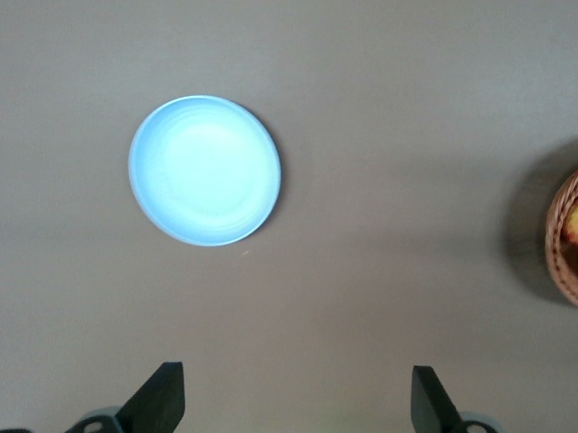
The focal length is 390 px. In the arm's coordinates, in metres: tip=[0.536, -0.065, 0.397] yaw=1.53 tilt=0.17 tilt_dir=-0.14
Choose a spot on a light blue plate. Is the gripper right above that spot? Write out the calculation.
Light blue plate: at (205, 173)
Spot straight below the gripper: (319, 213)
Error right in the image ≈ -0.157 m
Error up in the image ≈ 0.061 m
Image right, in the arm's axes = (cos(yaw), sin(yaw)) = (cos(1.53), sin(1.53)) = (0.041, 0.999)
Image up, in the arm's axes = (-sin(yaw), cos(yaw)) = (-0.999, 0.041)
Move = error right × image right + error up × image up = -0.157 × (0.041, 0.999) + 0.061 × (-0.999, 0.041) = (-0.067, -0.154) m
Target = tip + move = (0.536, -0.065) + (-0.067, -0.154) = (0.469, -0.219) m
Distance to move = √((-0.067)² + (-0.154)²) = 0.168 m
Lined up (within 0.02 m)? 0.168 ≥ 0.02, so no
